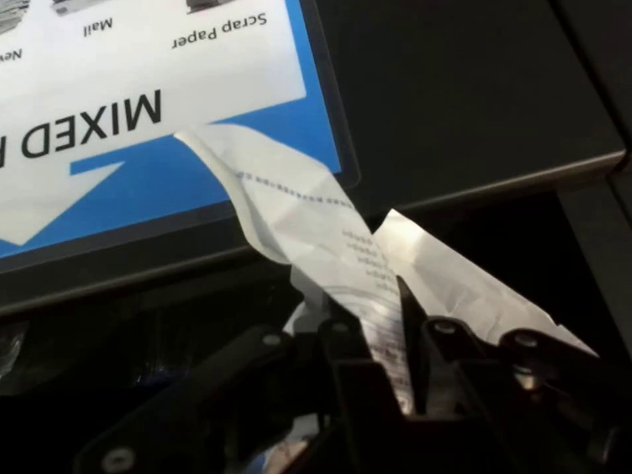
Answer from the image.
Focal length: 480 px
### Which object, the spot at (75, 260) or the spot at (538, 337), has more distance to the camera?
The spot at (75, 260).

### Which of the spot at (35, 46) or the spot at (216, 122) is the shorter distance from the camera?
The spot at (216, 122).

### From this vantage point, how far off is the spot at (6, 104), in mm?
230mm.

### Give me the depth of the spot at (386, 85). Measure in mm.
202mm.

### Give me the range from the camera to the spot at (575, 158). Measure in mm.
181mm.

